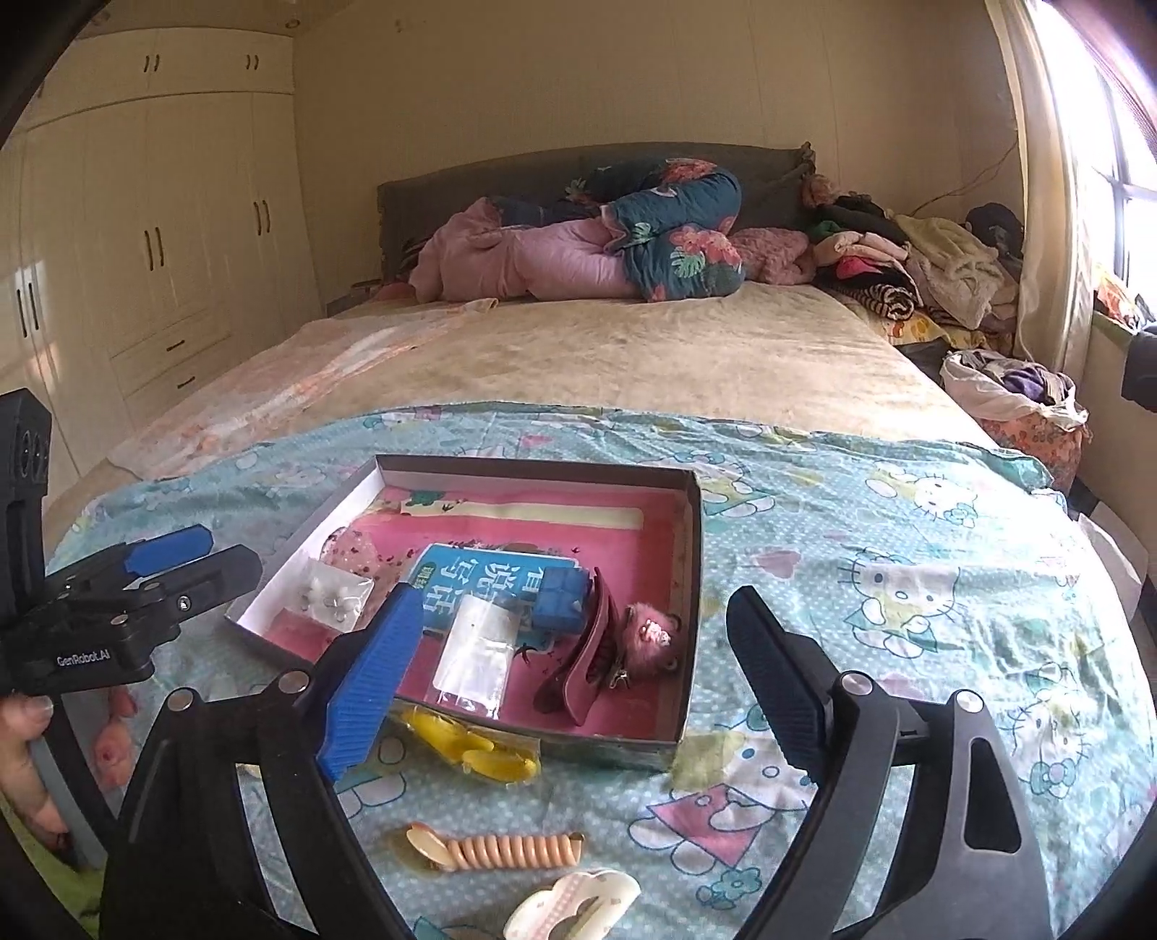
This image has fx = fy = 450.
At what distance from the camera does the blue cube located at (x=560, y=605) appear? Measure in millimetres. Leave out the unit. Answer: 252
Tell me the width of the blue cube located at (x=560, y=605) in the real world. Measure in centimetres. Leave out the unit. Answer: 2.9
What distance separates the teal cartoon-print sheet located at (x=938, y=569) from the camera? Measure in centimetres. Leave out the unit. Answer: 24.6
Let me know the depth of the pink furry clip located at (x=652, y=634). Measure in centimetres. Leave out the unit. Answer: 21.9
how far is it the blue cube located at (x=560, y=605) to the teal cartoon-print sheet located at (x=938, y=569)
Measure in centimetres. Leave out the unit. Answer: 28.3
